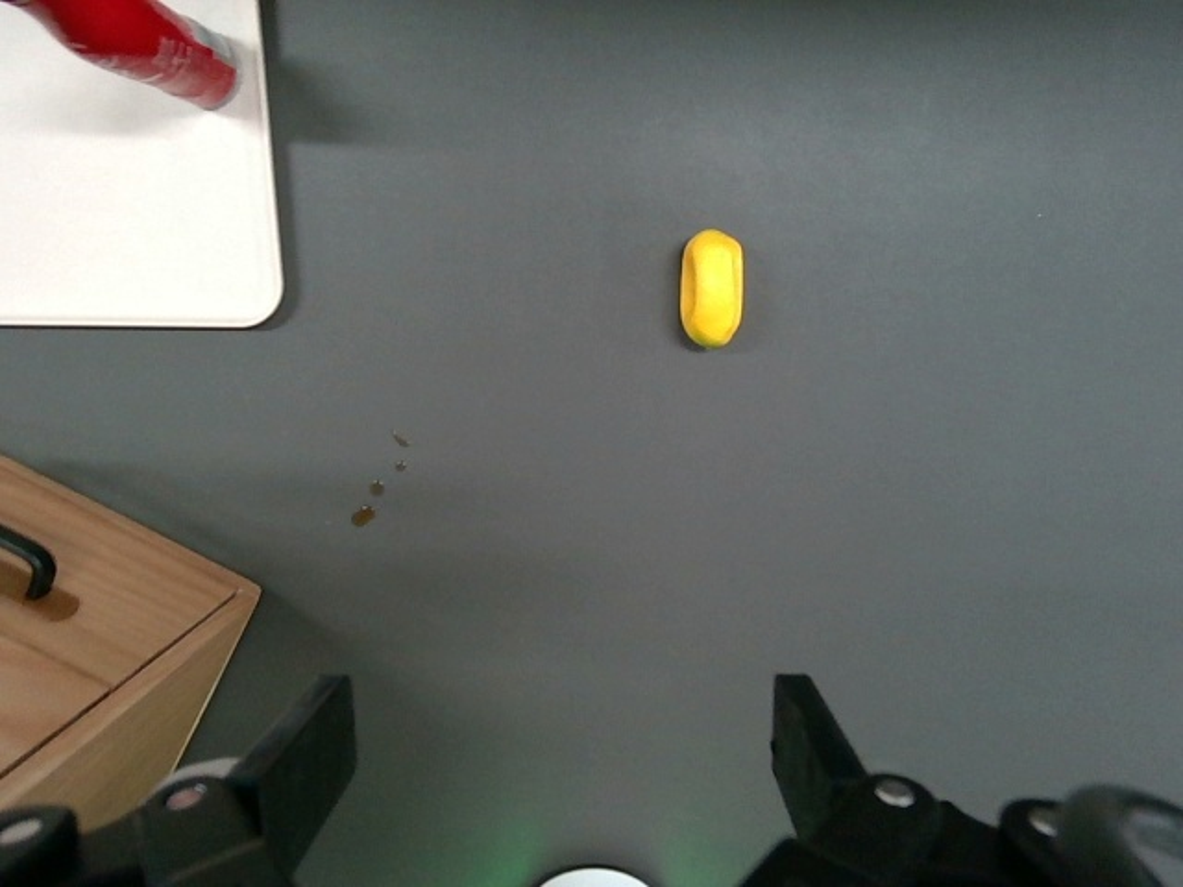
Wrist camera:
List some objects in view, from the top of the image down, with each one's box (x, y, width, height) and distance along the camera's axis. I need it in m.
red bottle: [0, 0, 237, 109]; 0.407 m
white tray: [0, 0, 283, 327]; 0.524 m
yellow oval object: [680, 229, 63, 118]; 0.493 m
wooden box: [0, 456, 259, 374]; 0.432 m

